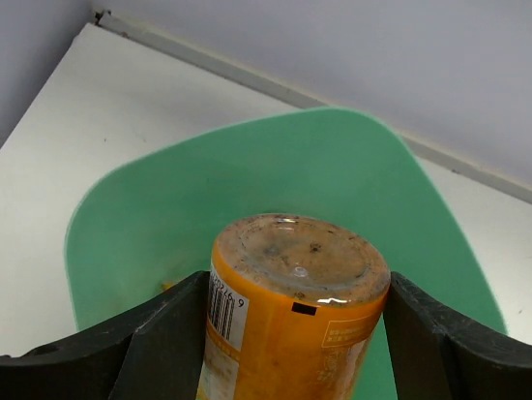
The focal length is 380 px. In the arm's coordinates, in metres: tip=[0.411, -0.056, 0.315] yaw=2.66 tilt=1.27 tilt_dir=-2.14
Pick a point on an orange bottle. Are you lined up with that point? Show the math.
Orange bottle: pixel (290, 320)
Spot straight below the gripper: (297, 279)
Gap right in the image ≈ -0.010 m
Gap up in the image ≈ -0.022 m
Image right, in the arm's axes = (cos(yaw), sin(yaw)) = (cos(2.66), sin(2.66)) = (-0.886, 0.463)
Image up, in the arm's axes = (-sin(yaw), cos(yaw)) = (-0.463, -0.886)
Move = gap right * image right + gap up * image up = -0.010 * (-0.886, 0.463) + (-0.022) * (-0.463, -0.886) = (0.019, 0.015) m
New position = tip + move = (0.411, -0.056) + (0.019, 0.015) = (0.430, -0.041) m
Distance to move = sqrt(0.019^2 + 0.015^2) = 0.024 m
Lined up (within 0.02 m)? 0.024 >= 0.02, so no
